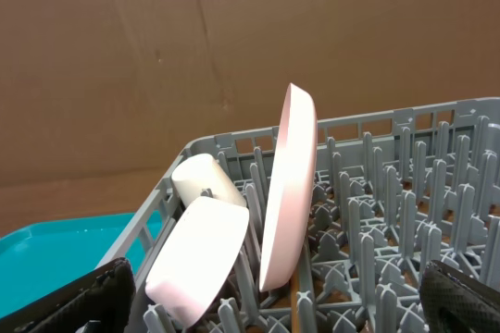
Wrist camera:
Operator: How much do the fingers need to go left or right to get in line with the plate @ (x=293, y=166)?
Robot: right by 11 millimetres
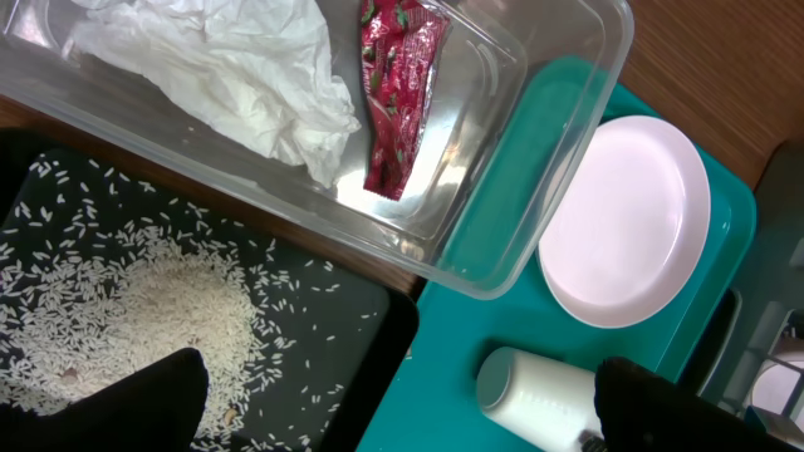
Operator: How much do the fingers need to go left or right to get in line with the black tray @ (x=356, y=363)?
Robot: left by 37 millimetres
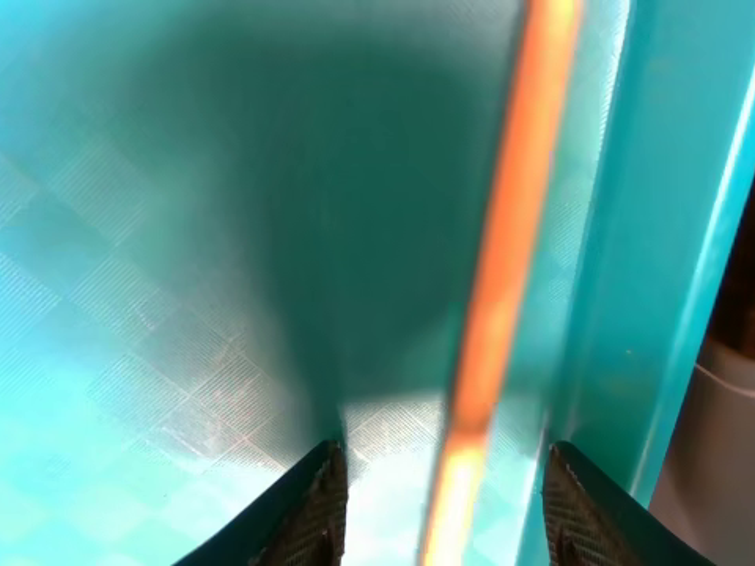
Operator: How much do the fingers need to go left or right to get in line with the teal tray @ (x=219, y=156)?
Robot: left by 33 millimetres
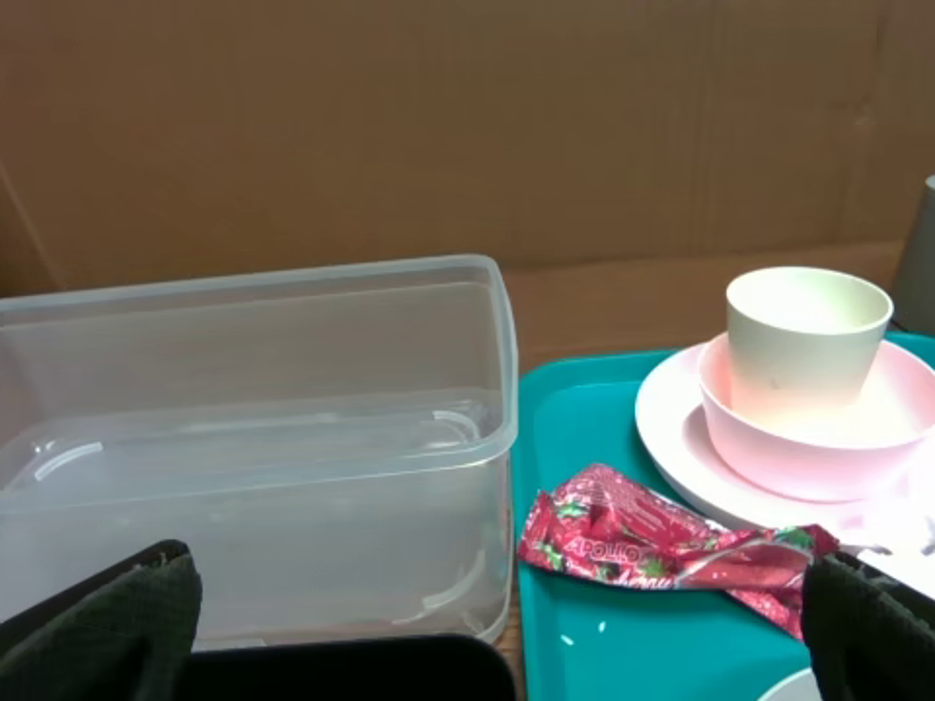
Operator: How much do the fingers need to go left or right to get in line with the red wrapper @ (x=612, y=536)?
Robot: right by 48 millimetres
